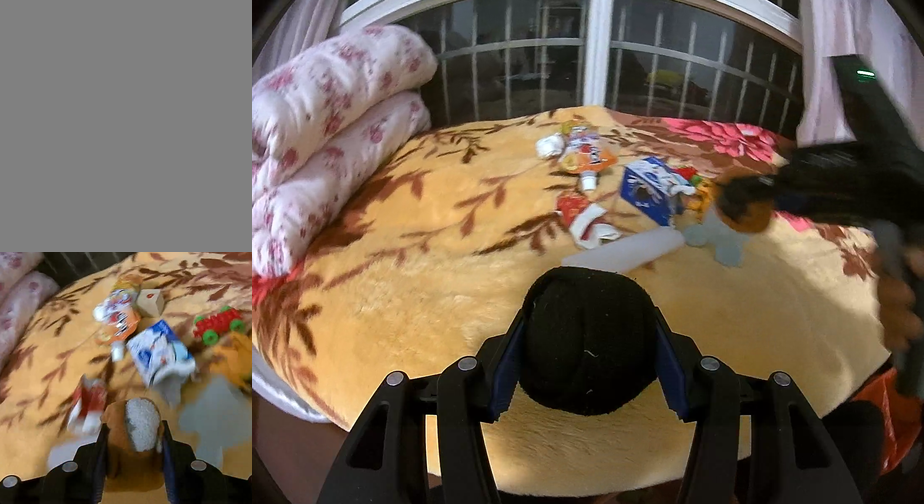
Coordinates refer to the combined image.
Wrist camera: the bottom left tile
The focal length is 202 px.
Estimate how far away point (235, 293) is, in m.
0.27
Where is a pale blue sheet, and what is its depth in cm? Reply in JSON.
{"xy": [218, 425], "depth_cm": 17.2}
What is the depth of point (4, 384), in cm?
43.4
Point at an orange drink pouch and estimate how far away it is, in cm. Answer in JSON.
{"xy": [119, 317], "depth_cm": 28.6}
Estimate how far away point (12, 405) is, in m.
0.36
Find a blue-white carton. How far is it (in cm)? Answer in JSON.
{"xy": [159, 351], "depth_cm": 21.0}
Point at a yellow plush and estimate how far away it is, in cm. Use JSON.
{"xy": [241, 352], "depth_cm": 18.7}
